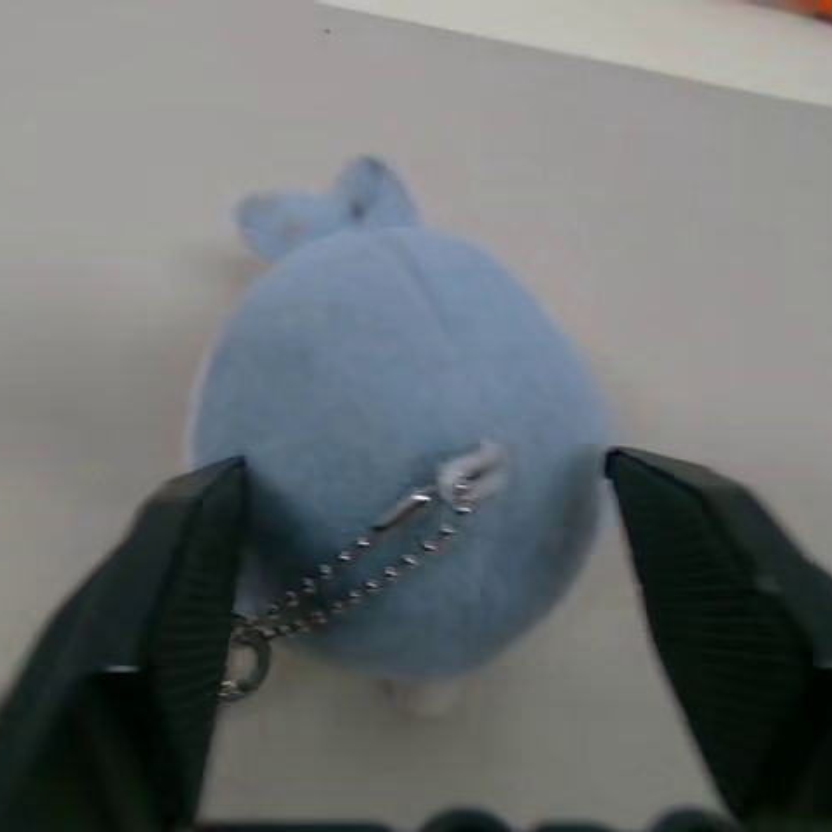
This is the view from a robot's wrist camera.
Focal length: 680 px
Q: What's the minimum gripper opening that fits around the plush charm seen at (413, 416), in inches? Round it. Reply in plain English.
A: The real width of the plush charm seen at (413, 416) is roughly 2 in.
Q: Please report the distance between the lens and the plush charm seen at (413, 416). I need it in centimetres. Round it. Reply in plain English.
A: In this image, the depth of the plush charm seen at (413, 416) is roughly 9 cm.
